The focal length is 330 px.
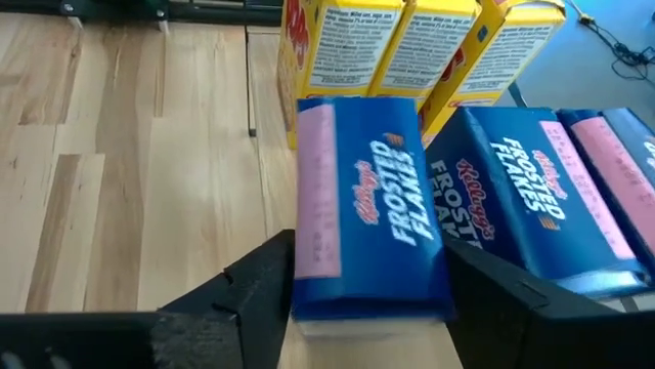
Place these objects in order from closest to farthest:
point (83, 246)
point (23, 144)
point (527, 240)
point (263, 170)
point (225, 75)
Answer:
point (527, 240)
point (263, 170)
point (83, 246)
point (23, 144)
point (225, 75)

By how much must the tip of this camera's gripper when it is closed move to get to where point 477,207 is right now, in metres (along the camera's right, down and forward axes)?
(0.040, -0.010, 0.008)

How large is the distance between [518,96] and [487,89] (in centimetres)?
200.0

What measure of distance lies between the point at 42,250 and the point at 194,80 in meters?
0.25

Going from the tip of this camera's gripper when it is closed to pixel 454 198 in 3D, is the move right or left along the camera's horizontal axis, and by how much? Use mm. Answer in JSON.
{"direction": "right", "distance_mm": 36}

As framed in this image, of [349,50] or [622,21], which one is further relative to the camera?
[622,21]

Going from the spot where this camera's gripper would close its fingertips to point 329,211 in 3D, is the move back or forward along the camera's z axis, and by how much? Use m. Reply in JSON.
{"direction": "back", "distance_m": 0.019}

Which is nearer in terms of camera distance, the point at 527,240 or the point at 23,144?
the point at 527,240

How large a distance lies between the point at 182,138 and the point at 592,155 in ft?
1.28

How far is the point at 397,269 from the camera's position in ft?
0.27

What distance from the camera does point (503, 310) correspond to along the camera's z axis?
65mm

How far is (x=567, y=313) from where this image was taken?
5.6 cm

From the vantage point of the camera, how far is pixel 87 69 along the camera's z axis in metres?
0.41

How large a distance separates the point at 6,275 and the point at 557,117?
429mm

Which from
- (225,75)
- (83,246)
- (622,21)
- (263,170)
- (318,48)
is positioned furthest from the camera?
(622,21)

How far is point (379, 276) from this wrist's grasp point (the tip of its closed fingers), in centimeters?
2.8

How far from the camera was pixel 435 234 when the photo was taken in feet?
0.30

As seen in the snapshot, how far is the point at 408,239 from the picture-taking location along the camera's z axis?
8.7cm

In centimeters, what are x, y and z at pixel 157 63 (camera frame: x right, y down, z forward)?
(-23.5, -16.1, 43.8)

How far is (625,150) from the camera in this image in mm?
124

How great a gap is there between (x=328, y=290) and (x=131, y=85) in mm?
444

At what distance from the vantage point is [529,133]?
0.401 feet

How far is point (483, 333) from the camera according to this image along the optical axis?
0.07 meters

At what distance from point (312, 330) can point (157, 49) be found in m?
0.48

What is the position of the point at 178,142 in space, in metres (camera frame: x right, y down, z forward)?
(-0.183, -0.049, 0.390)

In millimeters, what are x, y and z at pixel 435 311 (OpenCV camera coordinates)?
(25, 32, 83)

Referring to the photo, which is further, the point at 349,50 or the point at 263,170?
the point at 263,170
